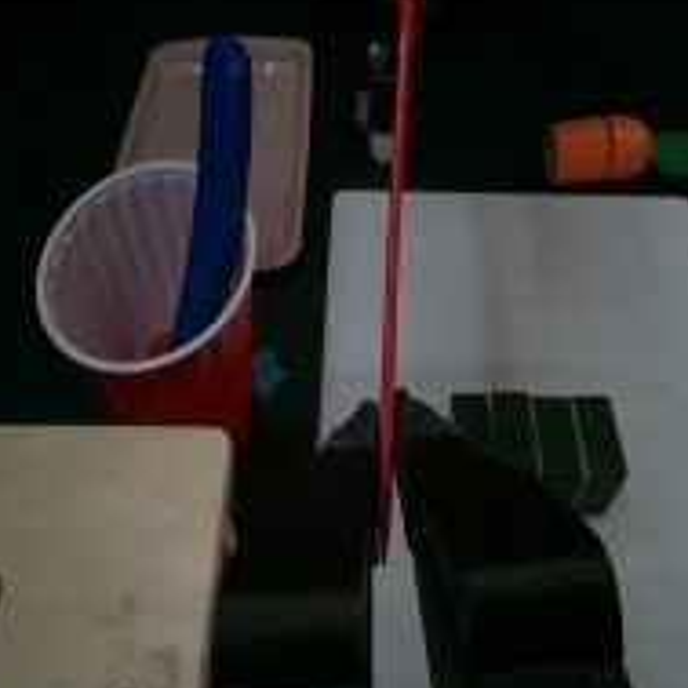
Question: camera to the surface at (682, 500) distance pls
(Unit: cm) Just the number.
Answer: 29.6

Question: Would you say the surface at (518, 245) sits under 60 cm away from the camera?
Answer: yes

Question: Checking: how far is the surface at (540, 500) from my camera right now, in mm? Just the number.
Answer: 85

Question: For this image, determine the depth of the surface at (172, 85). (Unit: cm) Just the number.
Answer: 54.0

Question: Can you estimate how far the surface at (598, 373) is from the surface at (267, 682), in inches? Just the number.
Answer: 12.4

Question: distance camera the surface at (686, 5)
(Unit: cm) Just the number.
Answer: 57.2

